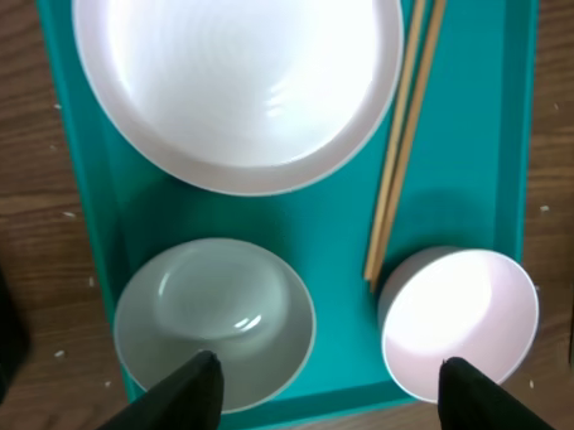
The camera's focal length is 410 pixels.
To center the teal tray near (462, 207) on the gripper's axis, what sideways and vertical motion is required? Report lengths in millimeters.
Move 100 mm to the right and 53 mm down.
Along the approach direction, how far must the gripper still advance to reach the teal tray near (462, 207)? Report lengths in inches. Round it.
9 in along the approach axis.
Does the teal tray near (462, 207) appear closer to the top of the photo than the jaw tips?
Yes.
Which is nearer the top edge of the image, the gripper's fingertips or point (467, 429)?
The gripper's fingertips are closer to the top edge than point (467, 429).
